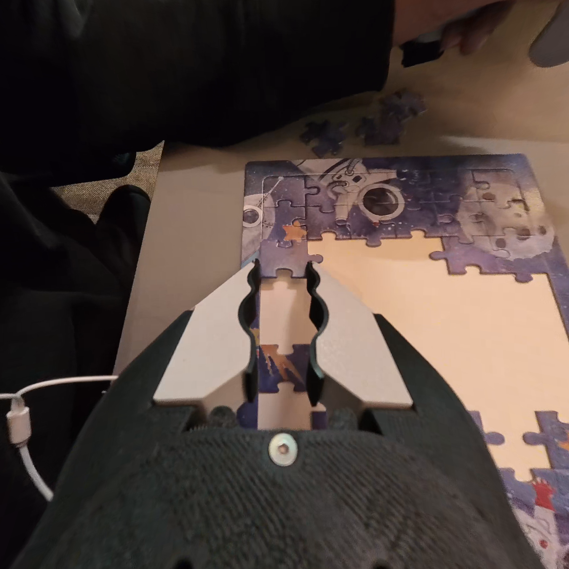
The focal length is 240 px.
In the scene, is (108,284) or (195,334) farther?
(108,284)

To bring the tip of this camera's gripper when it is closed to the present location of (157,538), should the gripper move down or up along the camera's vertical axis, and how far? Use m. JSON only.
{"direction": "down", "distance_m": 0.056}

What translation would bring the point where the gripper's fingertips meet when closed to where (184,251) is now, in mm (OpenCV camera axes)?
(-72, -9, 18)

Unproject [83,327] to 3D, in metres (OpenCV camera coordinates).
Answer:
(-0.126, 0.027, 0.150)

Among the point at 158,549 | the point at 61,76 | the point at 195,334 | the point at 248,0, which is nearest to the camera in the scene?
the point at 158,549

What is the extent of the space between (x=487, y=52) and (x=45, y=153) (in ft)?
1.306

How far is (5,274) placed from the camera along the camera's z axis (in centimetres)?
12.9

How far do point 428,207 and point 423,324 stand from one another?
3.40 inches

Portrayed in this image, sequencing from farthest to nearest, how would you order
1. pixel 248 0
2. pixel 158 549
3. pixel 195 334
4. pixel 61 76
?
pixel 61 76, pixel 248 0, pixel 195 334, pixel 158 549

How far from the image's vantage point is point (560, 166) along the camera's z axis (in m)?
0.180

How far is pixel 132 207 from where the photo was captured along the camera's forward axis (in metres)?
0.259

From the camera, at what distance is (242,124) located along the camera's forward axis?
18.4 cm

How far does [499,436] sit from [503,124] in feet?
0.752

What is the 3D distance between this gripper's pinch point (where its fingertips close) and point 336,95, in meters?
0.135

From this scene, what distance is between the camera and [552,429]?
132mm

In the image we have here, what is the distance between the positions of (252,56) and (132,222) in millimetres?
190

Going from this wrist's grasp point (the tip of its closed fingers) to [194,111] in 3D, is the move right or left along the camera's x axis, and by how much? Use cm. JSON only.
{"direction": "left", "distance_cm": 6.6}

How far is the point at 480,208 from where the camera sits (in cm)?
17.2

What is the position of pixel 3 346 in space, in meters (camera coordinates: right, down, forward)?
(-0.137, 0.030, 0.116)

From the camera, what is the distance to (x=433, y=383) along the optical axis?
6.8 centimetres

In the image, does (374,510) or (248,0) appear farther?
(248,0)

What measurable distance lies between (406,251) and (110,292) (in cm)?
22.4

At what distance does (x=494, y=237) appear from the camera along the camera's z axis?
165mm

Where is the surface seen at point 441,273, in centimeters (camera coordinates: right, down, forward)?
(10.5, -0.7, 16.0)

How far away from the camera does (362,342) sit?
0.080 metres

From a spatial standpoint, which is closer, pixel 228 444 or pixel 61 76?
pixel 228 444

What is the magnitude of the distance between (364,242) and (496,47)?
0.782ft
